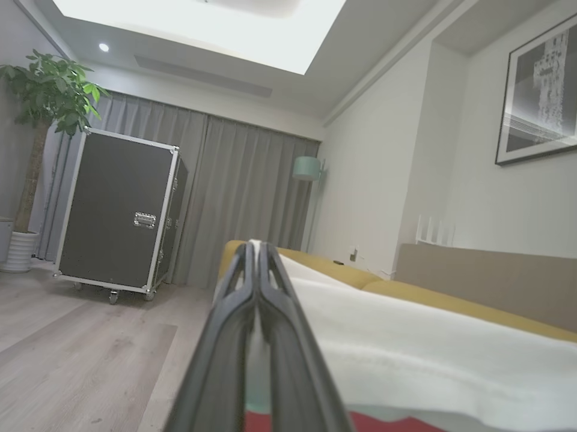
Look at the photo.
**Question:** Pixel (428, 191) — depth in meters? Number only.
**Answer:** 1.85

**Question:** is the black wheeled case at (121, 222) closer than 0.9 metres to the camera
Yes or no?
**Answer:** no

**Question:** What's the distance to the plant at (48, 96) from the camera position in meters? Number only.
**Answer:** 2.23

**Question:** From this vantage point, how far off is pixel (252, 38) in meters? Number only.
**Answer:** 2.38

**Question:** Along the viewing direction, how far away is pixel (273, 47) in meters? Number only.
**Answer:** 2.45

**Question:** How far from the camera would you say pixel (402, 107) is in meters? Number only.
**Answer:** 2.09

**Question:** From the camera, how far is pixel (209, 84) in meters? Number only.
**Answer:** 3.33

